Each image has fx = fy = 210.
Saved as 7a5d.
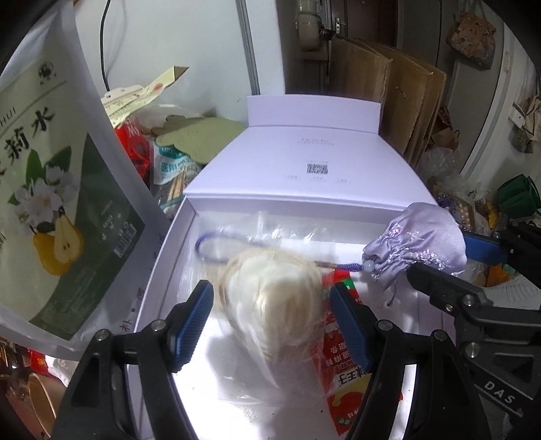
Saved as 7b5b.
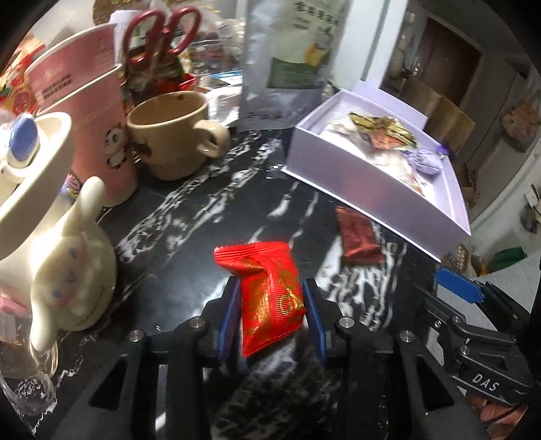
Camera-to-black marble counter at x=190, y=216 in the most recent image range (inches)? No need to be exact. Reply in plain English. The camera is 7in from the black marble counter at x=190, y=216 in the most recent image.
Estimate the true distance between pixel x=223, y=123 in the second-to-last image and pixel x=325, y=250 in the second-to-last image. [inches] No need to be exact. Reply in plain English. I'd say 11in.
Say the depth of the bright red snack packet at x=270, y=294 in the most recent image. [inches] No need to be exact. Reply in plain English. 4in or so.
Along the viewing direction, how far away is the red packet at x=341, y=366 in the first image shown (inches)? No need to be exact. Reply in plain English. 5in or so.
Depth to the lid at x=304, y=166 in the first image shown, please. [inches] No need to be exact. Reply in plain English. 7in, roughly.
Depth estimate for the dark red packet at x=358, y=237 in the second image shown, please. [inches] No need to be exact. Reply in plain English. Somewhere near 7in.
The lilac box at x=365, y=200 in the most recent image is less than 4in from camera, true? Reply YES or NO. NO.
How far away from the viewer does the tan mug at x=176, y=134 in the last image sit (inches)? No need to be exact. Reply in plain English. Somewhere near 6in.
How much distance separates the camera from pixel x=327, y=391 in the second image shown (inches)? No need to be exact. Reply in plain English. Approximately 5in.
